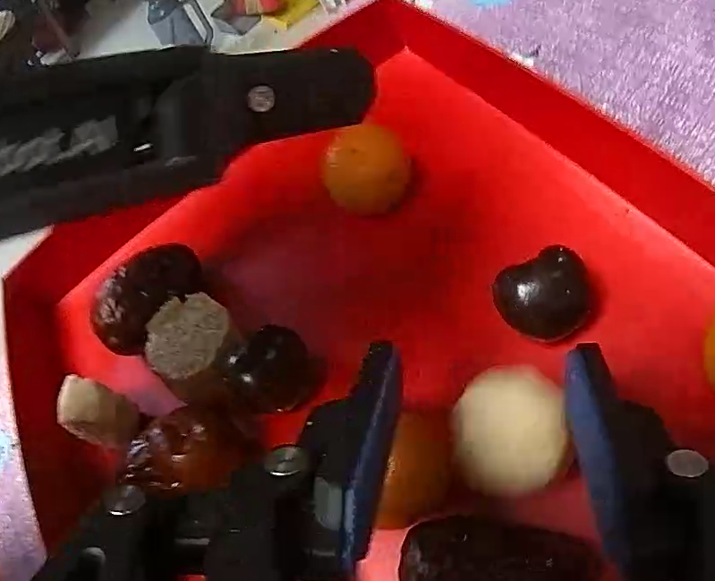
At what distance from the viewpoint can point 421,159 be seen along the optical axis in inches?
8.33

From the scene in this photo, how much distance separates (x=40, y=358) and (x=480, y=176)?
208 mm

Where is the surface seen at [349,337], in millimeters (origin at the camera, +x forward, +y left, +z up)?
(185, 3, -16)

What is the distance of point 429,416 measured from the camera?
145 millimetres

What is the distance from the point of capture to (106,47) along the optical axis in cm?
265.4

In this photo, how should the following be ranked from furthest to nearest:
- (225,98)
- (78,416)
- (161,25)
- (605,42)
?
(161,25) > (605,42) > (78,416) > (225,98)

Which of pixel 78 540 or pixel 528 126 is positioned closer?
pixel 78 540

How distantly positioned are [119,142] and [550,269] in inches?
4.56

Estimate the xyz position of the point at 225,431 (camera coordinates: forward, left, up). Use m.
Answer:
(0.163, 0.042, -0.043)

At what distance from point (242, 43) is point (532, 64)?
2.01 metres

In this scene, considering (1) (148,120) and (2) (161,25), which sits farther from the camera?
(2) (161,25)

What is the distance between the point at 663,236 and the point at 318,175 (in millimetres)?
139

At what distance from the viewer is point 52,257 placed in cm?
23.4

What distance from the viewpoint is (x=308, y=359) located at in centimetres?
17.5

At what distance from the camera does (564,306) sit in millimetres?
143

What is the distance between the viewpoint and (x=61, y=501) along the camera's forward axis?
0.17m

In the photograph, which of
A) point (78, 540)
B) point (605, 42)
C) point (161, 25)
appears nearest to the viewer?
point (78, 540)

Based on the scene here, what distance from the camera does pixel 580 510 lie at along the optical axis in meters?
0.13

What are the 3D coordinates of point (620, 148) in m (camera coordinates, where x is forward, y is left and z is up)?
(0.151, -0.080, 0.043)

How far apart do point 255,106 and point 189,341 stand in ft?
0.33

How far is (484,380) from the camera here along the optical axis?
0.13 meters

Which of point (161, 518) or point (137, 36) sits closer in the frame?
point (161, 518)

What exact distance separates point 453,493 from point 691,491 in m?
0.09
